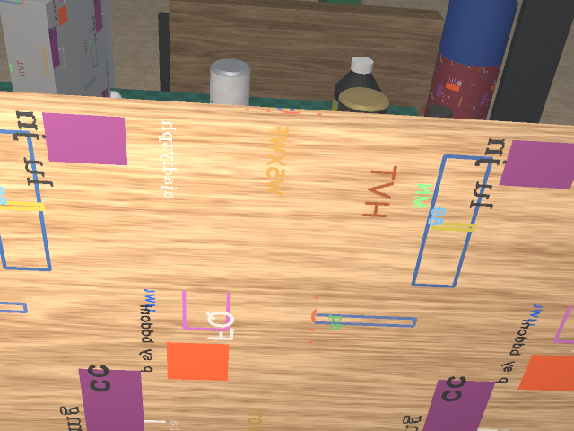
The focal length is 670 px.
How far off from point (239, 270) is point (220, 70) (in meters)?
0.542

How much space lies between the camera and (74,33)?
0.848 meters

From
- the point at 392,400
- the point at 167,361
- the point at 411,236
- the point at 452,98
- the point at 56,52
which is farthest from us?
the point at 452,98

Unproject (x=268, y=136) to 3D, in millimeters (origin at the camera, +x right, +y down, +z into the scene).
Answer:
(-9, -38, 323)

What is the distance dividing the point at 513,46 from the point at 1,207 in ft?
6.226

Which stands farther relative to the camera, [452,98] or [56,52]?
[452,98]

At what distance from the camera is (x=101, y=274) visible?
36.9 centimetres

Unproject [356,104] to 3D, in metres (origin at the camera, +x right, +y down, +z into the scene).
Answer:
(0.088, -0.140, 0.839)

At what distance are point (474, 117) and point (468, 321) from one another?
59.3 cm

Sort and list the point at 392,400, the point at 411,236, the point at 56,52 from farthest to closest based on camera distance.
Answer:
the point at 56,52 > the point at 392,400 > the point at 411,236

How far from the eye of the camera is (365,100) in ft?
2.797

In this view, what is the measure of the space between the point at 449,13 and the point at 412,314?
0.607 metres

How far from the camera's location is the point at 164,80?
244.2cm

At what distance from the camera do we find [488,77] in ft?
2.963

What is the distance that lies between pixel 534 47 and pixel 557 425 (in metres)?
1.737

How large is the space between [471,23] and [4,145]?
691mm

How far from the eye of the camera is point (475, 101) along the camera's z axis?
0.919 m

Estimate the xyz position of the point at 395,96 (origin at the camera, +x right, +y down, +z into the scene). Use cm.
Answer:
(37.3, -41.0, 229.6)

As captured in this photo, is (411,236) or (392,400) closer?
(411,236)

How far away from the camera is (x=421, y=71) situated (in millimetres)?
2247

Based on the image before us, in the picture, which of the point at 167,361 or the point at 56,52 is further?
the point at 56,52

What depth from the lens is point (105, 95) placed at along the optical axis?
982mm

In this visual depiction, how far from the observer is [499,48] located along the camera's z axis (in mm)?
882
